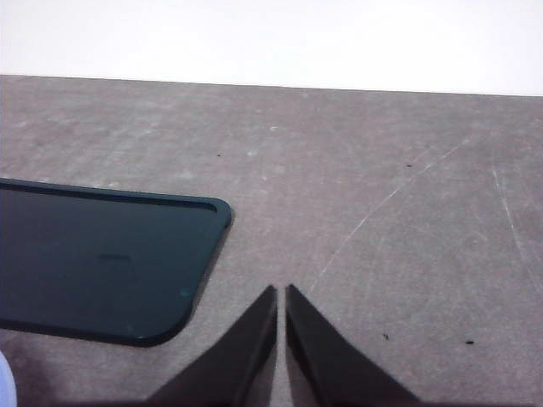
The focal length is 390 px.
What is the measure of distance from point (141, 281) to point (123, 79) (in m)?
0.56

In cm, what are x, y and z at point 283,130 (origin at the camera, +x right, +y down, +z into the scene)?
(1.6, -10.0, 53.5)

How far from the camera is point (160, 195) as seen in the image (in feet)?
1.25

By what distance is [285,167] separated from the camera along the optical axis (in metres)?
0.45

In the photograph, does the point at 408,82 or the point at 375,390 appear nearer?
the point at 375,390

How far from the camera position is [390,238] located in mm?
337

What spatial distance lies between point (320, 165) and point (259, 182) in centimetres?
8.2

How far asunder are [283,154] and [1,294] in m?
0.31

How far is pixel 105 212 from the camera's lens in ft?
1.17

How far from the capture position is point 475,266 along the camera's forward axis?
1.006 ft

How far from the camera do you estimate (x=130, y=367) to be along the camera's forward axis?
233mm

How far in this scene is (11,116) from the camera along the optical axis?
572mm

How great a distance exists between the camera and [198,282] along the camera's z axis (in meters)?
0.28

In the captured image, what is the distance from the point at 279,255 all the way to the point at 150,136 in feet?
0.95

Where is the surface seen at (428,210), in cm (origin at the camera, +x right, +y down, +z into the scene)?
(15.1, 0.7, 37.2)

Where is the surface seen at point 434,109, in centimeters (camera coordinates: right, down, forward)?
(25.7, -14.8, 61.0)

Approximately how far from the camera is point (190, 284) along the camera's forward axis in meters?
0.28

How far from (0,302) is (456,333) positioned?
30.5 centimetres

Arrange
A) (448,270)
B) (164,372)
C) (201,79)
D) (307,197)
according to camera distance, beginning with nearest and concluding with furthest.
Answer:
(164,372) < (448,270) < (307,197) < (201,79)

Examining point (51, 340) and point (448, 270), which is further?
point (448, 270)

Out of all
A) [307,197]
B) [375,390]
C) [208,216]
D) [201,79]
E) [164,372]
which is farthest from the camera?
[201,79]

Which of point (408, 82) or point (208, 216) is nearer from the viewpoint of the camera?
point (208, 216)

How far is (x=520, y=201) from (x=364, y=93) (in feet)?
1.17
